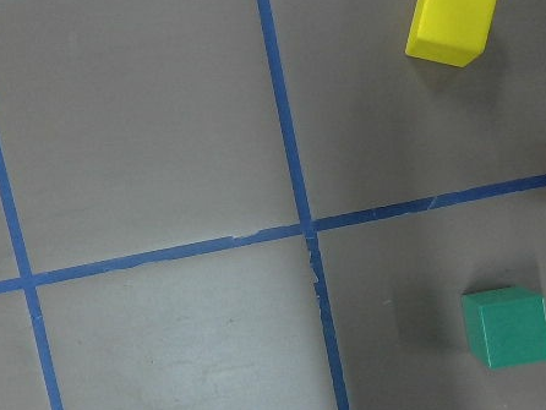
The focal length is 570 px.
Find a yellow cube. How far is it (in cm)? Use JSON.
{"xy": [456, 4], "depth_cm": 39.8}
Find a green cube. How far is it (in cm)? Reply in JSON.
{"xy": [507, 328], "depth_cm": 42.3}
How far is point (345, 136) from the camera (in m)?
0.459
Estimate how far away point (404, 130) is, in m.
0.458
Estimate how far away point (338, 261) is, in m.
0.469
